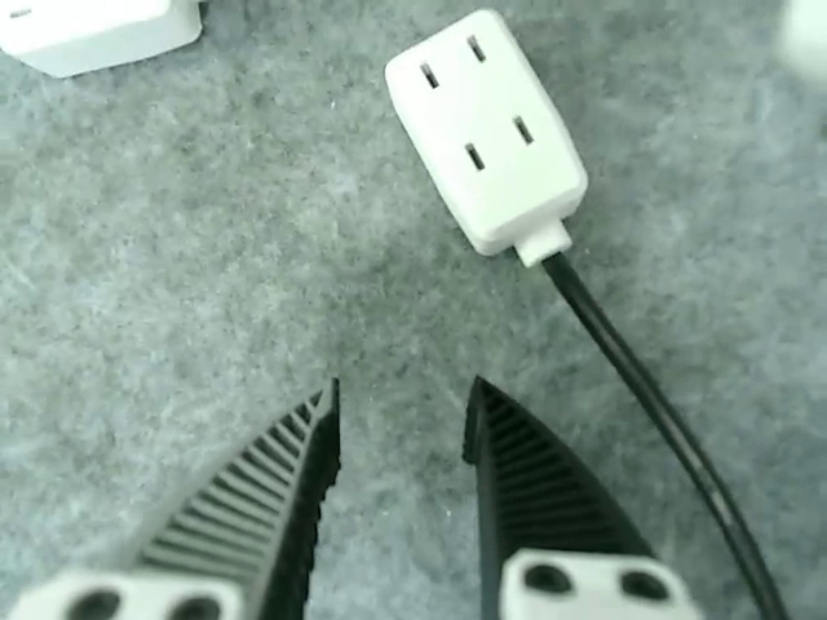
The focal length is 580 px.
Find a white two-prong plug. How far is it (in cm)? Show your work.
Position in the image: (486, 129)
Edges: (434, 36), (554, 253)
Apparent span = sqrt((554 - 434)**2 + (253 - 36)**2) = 248 px
Actual span ~ 5.8 cm
Distance = focal length * actual span / apparent span = 580 * 5.8 / 248 = 13.6 cm
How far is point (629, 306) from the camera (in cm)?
14.2
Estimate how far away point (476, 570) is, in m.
0.14
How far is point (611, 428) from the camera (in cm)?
14.0
